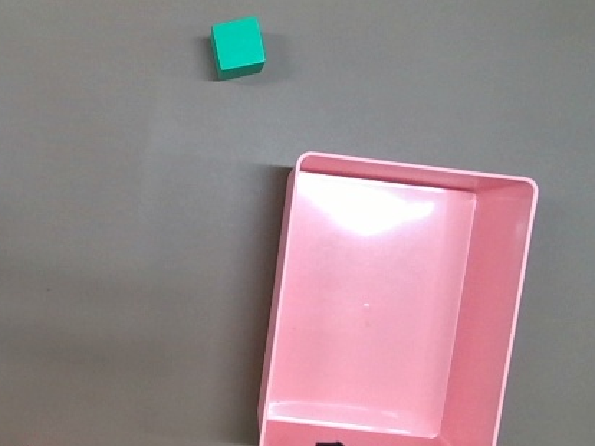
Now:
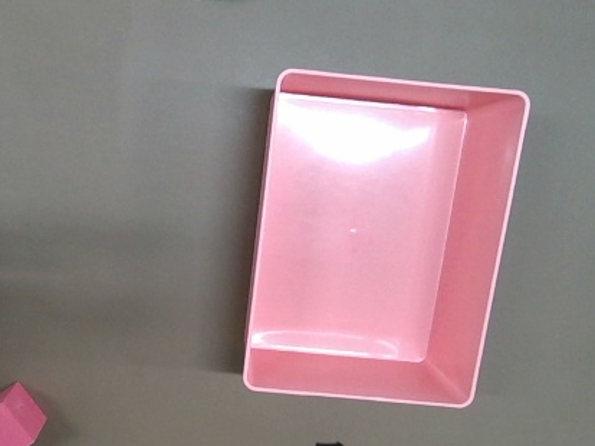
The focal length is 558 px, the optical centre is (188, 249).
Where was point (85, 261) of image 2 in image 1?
[102, 327]
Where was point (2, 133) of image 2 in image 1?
[28, 201]
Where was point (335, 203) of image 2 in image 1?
[350, 278]
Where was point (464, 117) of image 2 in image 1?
[474, 198]
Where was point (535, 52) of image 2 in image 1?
[540, 139]
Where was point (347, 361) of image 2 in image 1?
[361, 436]
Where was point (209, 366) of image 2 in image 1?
[223, 437]
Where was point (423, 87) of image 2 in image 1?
[436, 170]
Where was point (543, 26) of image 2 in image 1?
[547, 116]
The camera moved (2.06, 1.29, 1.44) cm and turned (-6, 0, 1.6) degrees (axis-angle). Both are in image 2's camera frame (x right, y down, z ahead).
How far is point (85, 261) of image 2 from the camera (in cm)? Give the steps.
Match in image 1: (102, 327)
Lens distortion: small
With the camera's turn undone = (102, 327) rotated by (6, 0, -1.6) degrees = (104, 270)
Shift in x = 104 - 85 = 19 px
Pixels from centre = 104 - 188 = -84 px
Depth = (focal length * move right - pixels from centre * move ahead) / shift = (558 * 2.06 - (-84) * 1.44) / 19 = (1149.48 - (-120.96)) / 19 = 1270.44 / 19 = 66.9 cm
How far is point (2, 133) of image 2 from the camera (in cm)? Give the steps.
Match in image 1: (28, 201)
Lens distortion: small
With the camera's turn undone = (28, 201) rotated by (6, 0, -1.6) degrees = (24, 146)
Shift in x = 24 - 2 = 22 px
Pixels from centre = 24 - 188 = -164 px
Depth = (focal length * move right - pixels from centre * move ahead) / shift = (558 * 2.06 - (-164) * 1.44) / 22 = (1149.48 - (-236.16)) / 22 = 1385.64 / 22 = 63.0 cm
